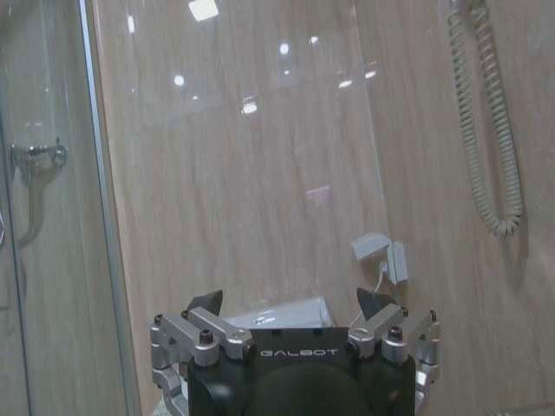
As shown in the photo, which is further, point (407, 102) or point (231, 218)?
point (231, 218)

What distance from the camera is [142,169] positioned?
1111 millimetres

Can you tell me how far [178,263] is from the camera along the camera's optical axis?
1.055 meters

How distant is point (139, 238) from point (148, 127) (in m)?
0.334

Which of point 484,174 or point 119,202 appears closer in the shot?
point 484,174

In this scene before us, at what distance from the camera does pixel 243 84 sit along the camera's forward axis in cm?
108.2

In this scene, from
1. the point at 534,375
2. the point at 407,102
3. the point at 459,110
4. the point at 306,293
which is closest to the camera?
the point at 534,375

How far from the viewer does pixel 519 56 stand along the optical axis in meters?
0.329

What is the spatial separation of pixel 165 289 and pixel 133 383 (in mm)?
278

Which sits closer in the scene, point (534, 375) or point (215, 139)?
point (534, 375)

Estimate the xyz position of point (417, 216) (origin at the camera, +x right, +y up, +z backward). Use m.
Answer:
(0.346, -0.005, -0.708)

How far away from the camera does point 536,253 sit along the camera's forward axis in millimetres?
342

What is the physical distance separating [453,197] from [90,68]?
1321 millimetres

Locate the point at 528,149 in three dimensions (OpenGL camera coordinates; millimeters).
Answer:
(287, 56, -322)

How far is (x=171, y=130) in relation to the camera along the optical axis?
110.9 cm

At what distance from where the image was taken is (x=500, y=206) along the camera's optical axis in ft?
1.299

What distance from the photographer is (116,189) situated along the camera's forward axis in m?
1.119

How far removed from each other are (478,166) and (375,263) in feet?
1.770

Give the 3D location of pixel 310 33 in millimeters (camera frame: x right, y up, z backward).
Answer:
(115, 509, -1055)

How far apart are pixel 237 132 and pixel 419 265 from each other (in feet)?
2.332

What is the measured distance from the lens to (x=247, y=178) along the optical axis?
105.2 cm

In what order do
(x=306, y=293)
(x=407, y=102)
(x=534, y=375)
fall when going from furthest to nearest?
1. (x=306, y=293)
2. (x=407, y=102)
3. (x=534, y=375)

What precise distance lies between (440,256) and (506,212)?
23.7 centimetres
